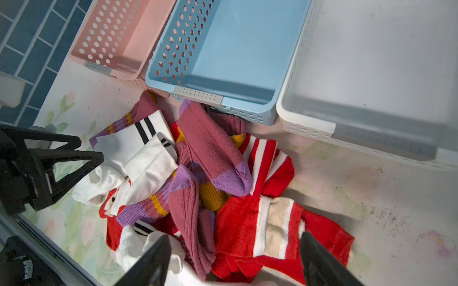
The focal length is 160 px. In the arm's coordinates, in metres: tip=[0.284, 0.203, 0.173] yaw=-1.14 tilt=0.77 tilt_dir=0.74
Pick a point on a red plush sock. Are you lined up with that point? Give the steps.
Red plush sock: at (237, 223)
Going straight down, the gripper lands at: (259, 214)
Error right in the picture ≈ -0.031 m
Error up in the picture ≈ -0.013 m
Picture right, in the arm's axes = (cos(yaw), sin(yaw)) = (cos(-1.14), sin(-1.14)) = (0.418, -0.909)
Picture up, in the arm's axes = (-sin(yaw), cos(yaw)) = (0.909, 0.418)
Move = error right · picture right + error up · picture up = -0.031 · (0.418, -0.909) + (-0.013) · (0.909, 0.418) = (-0.025, 0.023) m
New position = tip + move = (0.284, 0.203) + (-0.025, 0.023) = (0.259, 0.226) m
Distance to move = √((-0.025)² + 0.023²) = 0.034 m
Lined up (within 0.02 m)? 0.034 ≥ 0.02, so no
